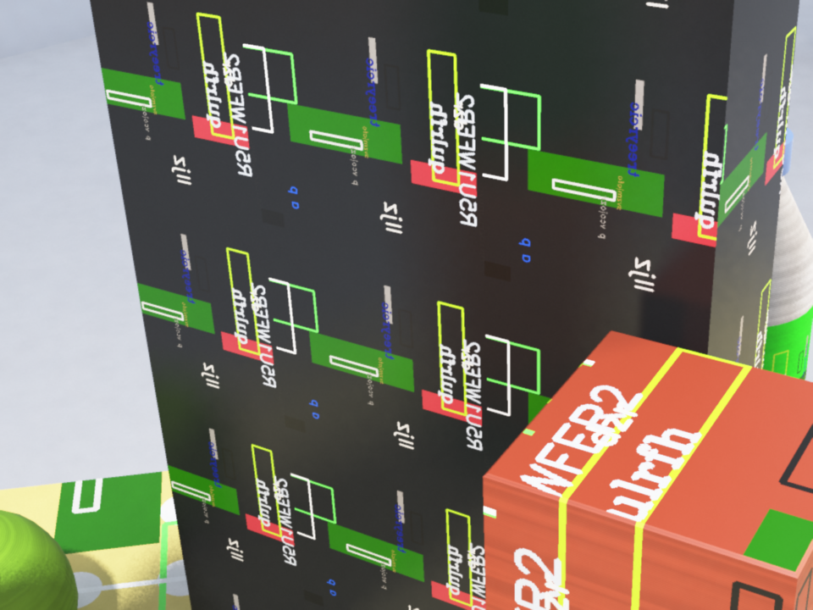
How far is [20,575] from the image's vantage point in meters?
0.50

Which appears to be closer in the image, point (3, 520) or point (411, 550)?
point (411, 550)

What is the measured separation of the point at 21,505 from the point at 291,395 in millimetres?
233

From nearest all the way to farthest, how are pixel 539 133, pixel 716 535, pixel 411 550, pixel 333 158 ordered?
1. pixel 716 535
2. pixel 539 133
3. pixel 333 158
4. pixel 411 550

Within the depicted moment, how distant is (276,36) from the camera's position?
1.268 ft

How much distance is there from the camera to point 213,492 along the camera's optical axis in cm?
49.8

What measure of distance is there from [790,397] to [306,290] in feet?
0.52

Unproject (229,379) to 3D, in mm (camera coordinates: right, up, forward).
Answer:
(-60, -25, 465)

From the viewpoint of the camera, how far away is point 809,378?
83.98 inches

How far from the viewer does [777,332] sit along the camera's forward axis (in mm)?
544

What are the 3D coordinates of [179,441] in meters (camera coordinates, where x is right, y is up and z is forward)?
(-0.081, -0.049, 0.495)

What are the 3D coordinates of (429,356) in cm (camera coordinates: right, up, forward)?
(0.7, -1.5, 41.3)

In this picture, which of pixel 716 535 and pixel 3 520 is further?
pixel 3 520

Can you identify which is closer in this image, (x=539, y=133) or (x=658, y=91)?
(x=658, y=91)

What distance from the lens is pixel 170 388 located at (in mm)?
483

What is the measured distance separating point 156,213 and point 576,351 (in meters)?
0.15

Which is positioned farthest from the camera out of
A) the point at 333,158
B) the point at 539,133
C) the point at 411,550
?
the point at 411,550

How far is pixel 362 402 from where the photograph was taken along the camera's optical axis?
437mm

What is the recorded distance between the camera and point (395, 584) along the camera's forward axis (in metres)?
0.47

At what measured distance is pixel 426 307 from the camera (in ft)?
1.33

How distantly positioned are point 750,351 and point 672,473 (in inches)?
4.17

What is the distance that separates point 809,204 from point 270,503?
7.591 feet

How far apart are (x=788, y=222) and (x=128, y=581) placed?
30.6 cm
